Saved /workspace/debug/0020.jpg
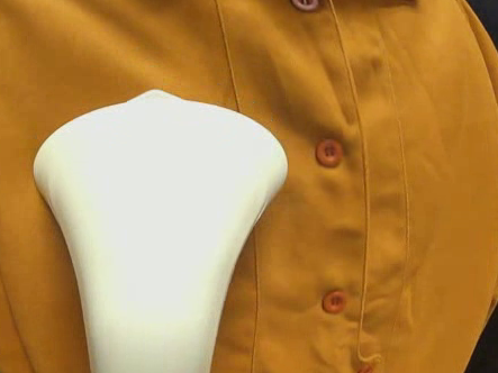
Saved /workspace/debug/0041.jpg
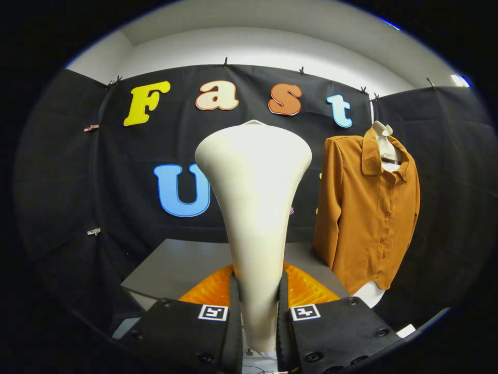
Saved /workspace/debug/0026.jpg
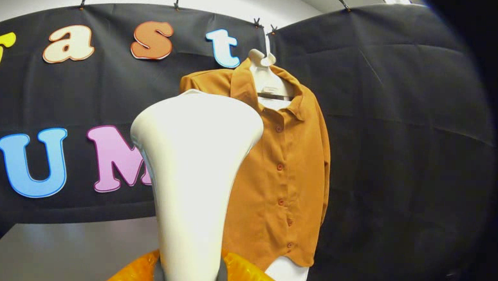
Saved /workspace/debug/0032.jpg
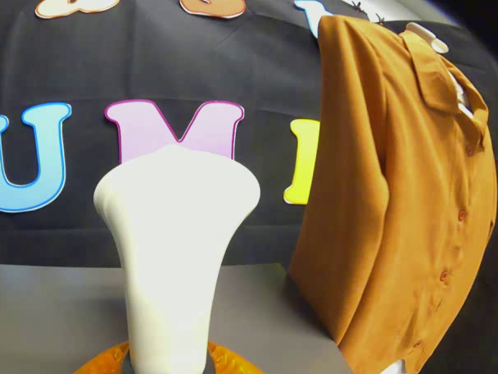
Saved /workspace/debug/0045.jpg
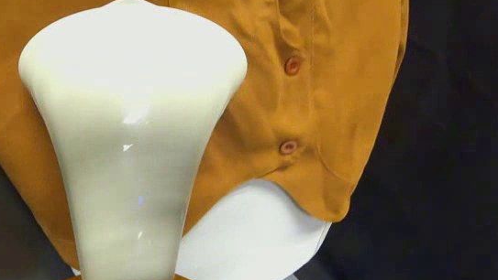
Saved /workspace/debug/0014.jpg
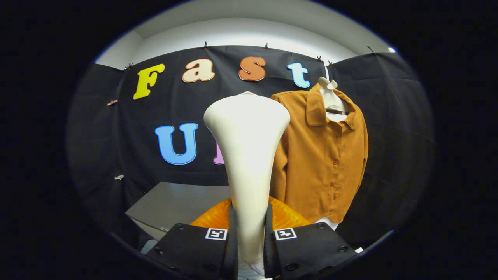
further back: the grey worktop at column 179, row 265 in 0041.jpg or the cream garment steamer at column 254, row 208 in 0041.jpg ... the grey worktop
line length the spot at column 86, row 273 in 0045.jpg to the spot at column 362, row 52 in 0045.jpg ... 10.8 in
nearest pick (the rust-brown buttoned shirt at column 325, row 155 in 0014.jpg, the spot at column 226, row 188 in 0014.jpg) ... the rust-brown buttoned shirt at column 325, row 155 in 0014.jpg
